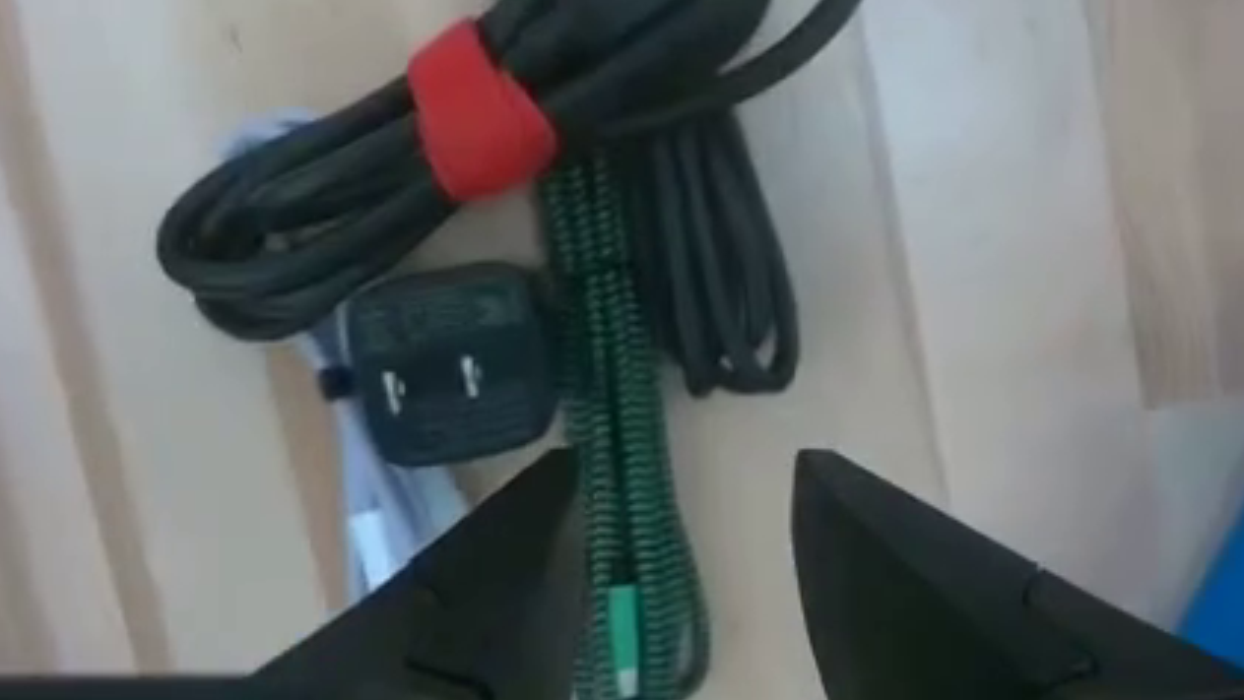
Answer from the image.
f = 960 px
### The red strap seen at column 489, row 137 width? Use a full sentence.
A gripper closing on the red strap seen at column 489, row 137 needs an opening of about 1.8 cm.

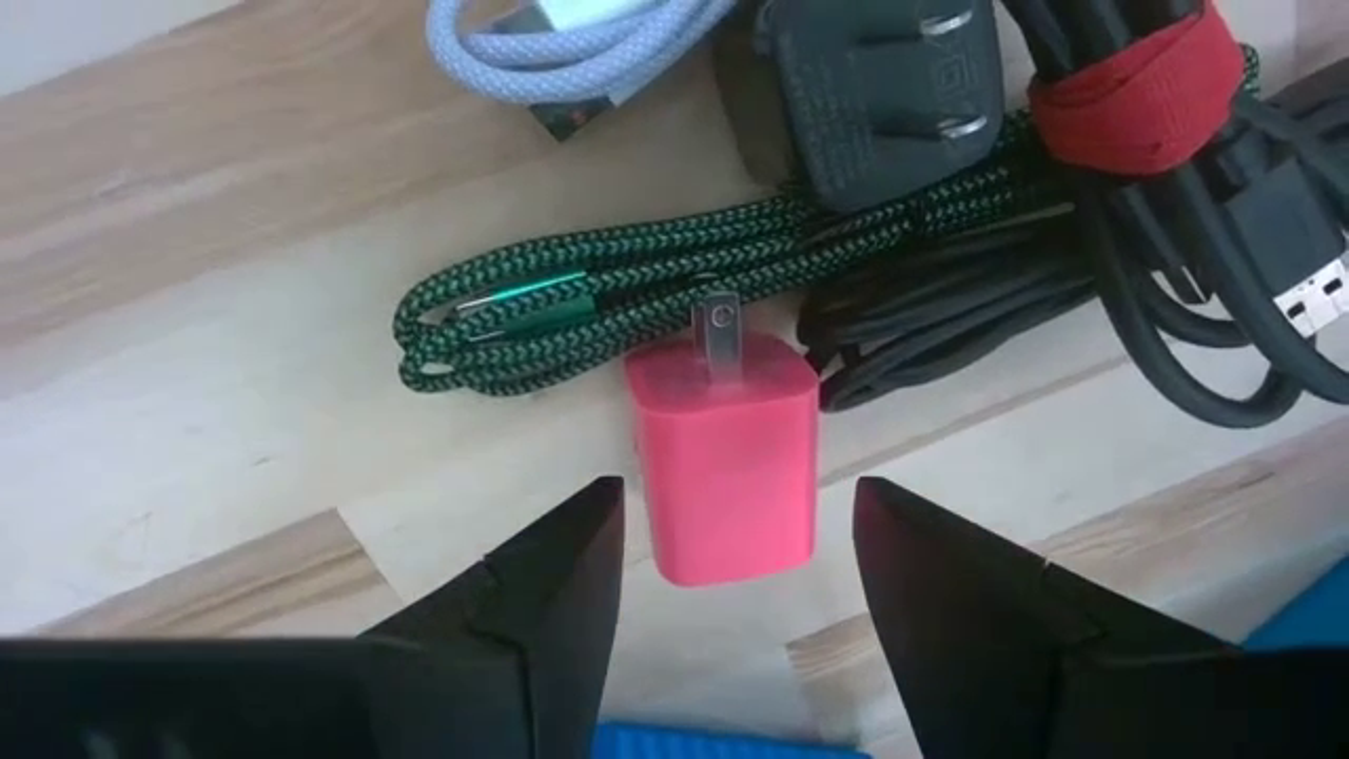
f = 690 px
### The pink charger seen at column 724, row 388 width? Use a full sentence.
A gripper closing on the pink charger seen at column 724, row 388 needs an opening of about 3.2 cm.

